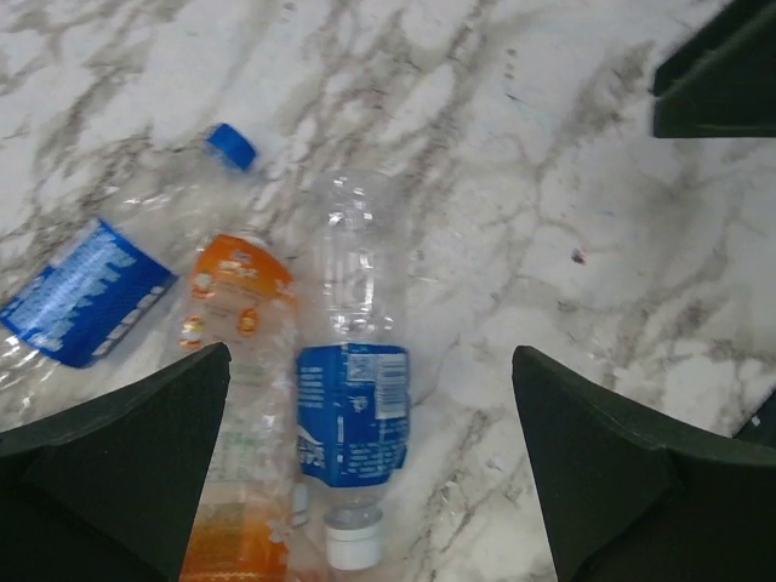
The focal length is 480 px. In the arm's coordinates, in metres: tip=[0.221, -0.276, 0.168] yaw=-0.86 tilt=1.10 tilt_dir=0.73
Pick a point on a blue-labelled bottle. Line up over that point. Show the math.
Blue-labelled bottle: pixel (354, 358)
Where the gripper would land: (385, 376)
Offset right in the picture ≈ -0.015 m
Offset up in the picture ≈ 0.009 m
Picture right, in the arm's axes = (cos(yaw), sin(yaw)) = (cos(-0.86), sin(-0.86)) = (0.652, -0.758)
Picture up, in the arm's axes = (-sin(yaw), cos(yaw)) = (0.758, 0.652)
Move = offset right · picture right + offset up · picture up = -0.015 · (0.652, -0.758) + 0.009 · (0.758, 0.652) = (-0.003, 0.017) m
Goal = tip + move = (0.221, -0.276) + (-0.003, 0.017) = (0.218, -0.259) m
Distance to move = √((-0.003)² + 0.017²) = 0.017 m
Lined up to begin with (within 0.02 m)? 0.017 < 0.02, so yes
